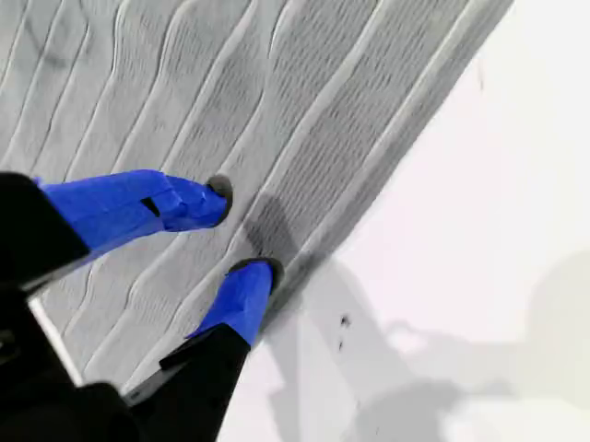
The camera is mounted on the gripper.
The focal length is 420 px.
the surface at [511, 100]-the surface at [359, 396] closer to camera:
the surface at [511, 100]
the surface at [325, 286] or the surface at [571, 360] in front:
the surface at [571, 360]
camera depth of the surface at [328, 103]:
0.146 metres
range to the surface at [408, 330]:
0.147 metres
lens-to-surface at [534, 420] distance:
0.131 metres
